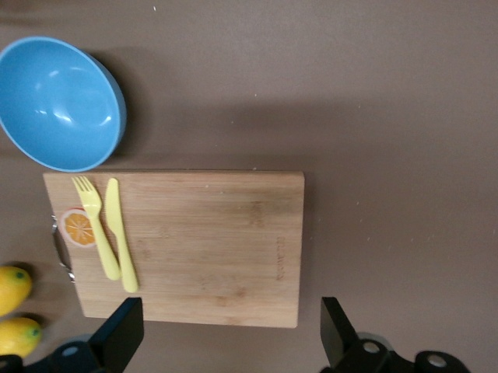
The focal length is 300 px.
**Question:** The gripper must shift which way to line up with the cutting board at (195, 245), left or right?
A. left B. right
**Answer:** A

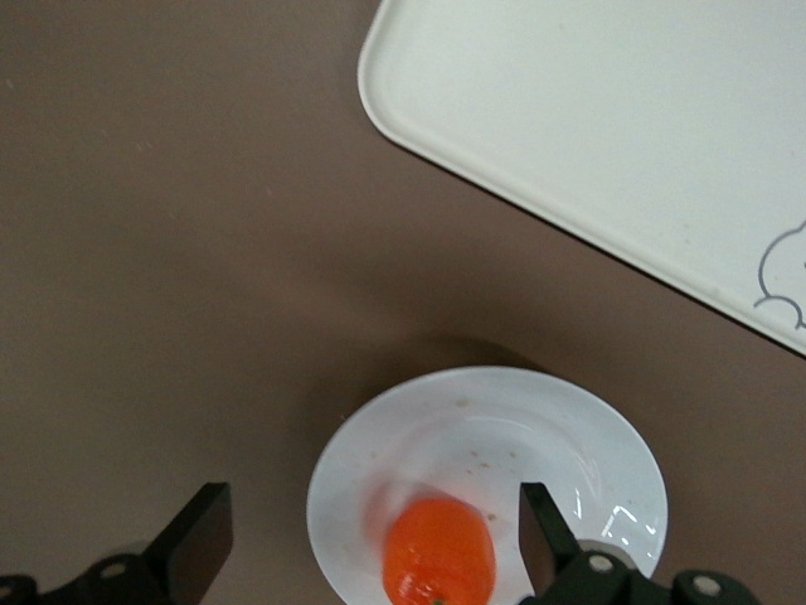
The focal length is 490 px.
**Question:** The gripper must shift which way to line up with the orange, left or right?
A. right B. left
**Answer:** A

